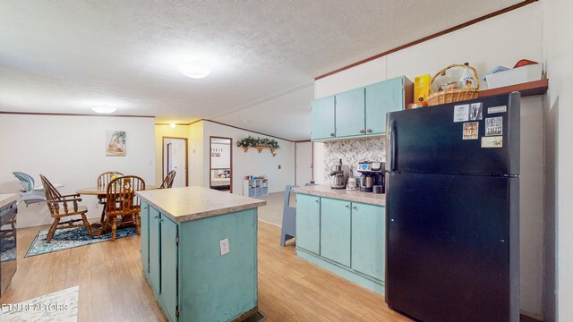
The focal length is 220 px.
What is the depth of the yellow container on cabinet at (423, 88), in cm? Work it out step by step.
Opposite edges: (422, 75), (422, 102)
Physical span: about 24.7 cm
Apparent span = 102 - 75 = 27 px
Distance = focal length * physical span / apparent span = 220 * 24.7 / 27 = 201.3 cm
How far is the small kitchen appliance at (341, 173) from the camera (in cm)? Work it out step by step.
Opposite edges: (341, 158), (337, 188)
Physical span: about 36.6 cm
Apparent span = sqrt((341 - 337)^2 + (188 - 158)^2) = 30 px
Distance = focal length * physical span / apparent span = 220 * 36.6 / 30 = 268.4 cm
